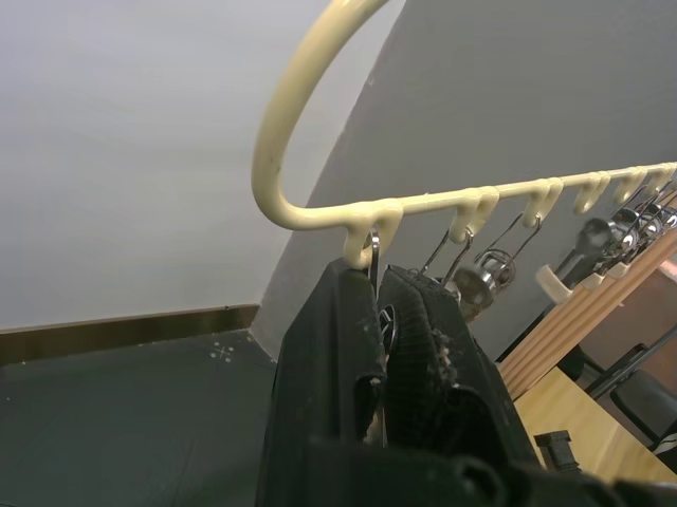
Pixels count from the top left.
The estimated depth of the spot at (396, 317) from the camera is 8.0 centimeters.
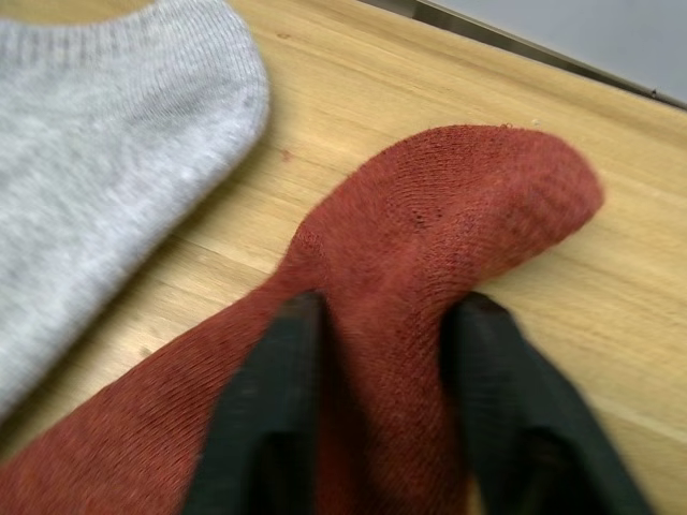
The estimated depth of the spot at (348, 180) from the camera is 11.1 centimeters.
